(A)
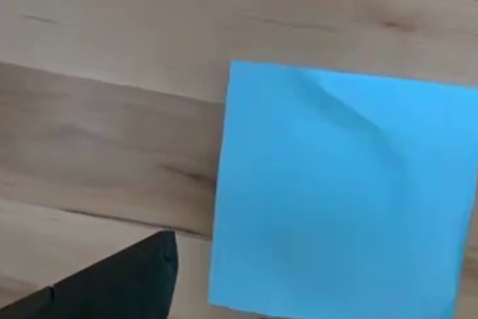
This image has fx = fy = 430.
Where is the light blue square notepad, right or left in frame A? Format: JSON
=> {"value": "right"}
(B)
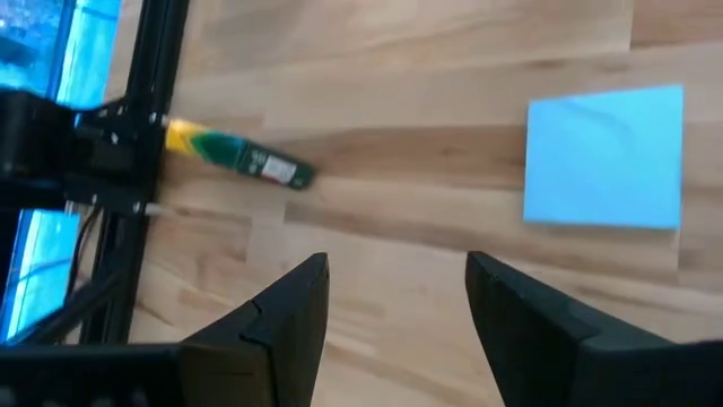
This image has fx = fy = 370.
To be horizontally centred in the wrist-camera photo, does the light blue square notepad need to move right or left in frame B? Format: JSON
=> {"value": "left"}
